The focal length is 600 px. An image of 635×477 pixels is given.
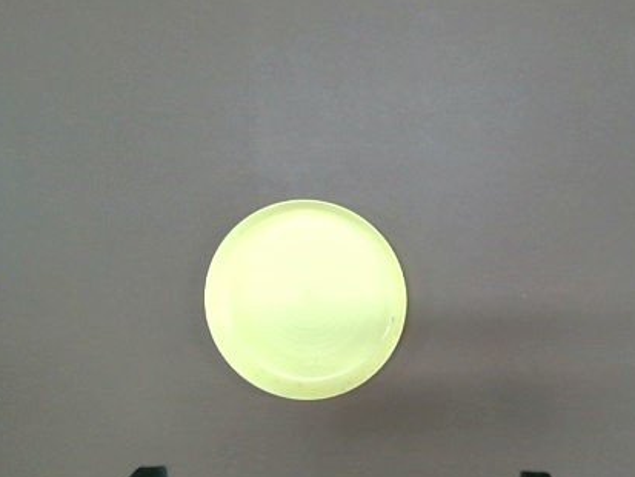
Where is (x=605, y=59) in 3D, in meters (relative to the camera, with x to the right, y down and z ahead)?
(0.261, -0.163, 0.519)

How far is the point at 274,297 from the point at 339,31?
0.251 meters

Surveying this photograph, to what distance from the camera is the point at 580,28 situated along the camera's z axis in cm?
52.0

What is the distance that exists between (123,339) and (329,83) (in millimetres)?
311

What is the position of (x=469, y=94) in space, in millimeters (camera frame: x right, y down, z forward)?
(139, -131, 537)

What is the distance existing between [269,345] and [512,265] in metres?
0.241

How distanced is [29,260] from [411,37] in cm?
41.5

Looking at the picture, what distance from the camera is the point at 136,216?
58.3cm

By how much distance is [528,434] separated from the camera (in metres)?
0.543

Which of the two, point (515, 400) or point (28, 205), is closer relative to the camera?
point (515, 400)

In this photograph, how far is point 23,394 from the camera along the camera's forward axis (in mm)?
606

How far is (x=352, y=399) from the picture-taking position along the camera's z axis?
56.5cm

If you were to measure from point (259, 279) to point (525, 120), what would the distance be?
0.286 metres

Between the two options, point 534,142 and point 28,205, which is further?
point 28,205

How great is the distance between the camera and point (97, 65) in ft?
1.905

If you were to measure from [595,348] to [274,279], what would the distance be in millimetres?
311

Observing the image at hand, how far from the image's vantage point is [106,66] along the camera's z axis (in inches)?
22.82

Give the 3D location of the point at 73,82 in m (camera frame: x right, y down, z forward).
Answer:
(-0.223, -0.143, 0.584)

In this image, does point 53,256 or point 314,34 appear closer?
point 314,34

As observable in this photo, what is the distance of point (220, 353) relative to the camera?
579 mm

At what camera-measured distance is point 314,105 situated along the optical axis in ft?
1.824
